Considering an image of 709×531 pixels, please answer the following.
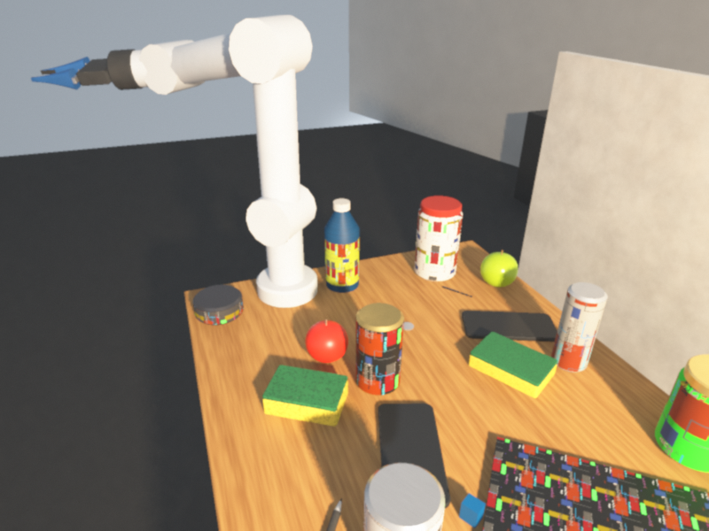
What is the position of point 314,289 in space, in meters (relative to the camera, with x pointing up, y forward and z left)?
(-0.045, 0.939, 0.075)

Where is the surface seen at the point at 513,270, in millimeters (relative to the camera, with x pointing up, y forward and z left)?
(-9, 952, -300)

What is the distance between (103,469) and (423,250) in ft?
4.372

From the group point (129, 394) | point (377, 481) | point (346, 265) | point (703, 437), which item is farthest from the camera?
point (129, 394)

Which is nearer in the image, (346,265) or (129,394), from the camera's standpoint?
(346,265)

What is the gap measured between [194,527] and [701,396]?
1.368 m

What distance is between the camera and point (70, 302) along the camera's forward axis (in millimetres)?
2465

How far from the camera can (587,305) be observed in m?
0.709

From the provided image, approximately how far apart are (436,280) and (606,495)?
19.60 inches

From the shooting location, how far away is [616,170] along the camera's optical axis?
0.942 metres

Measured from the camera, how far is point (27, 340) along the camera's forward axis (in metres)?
2.205

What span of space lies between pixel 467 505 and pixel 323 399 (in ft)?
0.728

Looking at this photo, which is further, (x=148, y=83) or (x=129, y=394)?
(x=129, y=394)

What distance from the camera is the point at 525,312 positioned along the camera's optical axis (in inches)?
35.26

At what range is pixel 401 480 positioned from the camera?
0.477 meters

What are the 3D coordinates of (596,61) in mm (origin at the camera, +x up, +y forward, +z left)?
(381, 941, -451)

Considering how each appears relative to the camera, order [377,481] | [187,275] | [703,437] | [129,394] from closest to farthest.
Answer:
1. [377,481]
2. [703,437]
3. [129,394]
4. [187,275]

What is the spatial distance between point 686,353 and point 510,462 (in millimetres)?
467

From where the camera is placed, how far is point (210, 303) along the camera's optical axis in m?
0.869

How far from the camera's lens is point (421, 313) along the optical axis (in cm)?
90.7

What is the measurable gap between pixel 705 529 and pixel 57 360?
223.2 cm

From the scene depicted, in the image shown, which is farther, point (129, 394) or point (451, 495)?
point (129, 394)

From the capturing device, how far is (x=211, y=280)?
265.0cm
